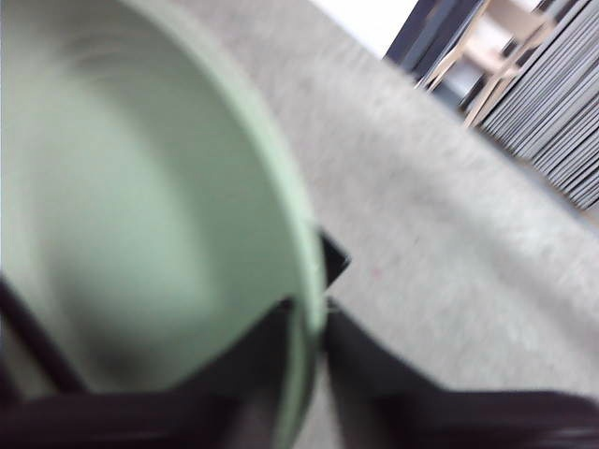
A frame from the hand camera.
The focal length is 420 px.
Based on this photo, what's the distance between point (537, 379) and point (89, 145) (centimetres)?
Best guess: 43.3 cm.
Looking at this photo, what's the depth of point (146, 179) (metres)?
About 0.172 m.
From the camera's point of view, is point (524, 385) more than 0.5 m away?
No.
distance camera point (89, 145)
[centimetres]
Maybe 17.4 cm.
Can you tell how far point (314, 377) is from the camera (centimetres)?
Close to 12.5 cm.
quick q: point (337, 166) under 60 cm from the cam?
Yes.
